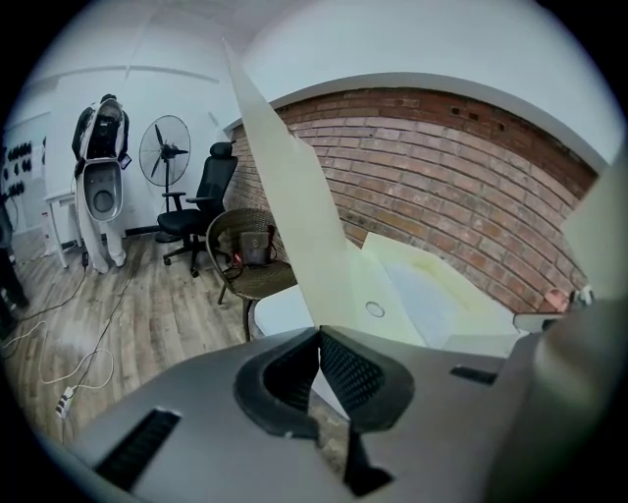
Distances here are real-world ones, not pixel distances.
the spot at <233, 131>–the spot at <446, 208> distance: 2425 millimeters
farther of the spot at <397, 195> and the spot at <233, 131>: the spot at <233, 131>
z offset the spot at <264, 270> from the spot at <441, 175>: 420 millimeters
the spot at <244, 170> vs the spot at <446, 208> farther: the spot at <244, 170>
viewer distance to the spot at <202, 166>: 1526 millimeters
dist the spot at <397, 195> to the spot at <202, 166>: 2277 millimeters
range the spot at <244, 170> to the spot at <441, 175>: 1643 millimeters
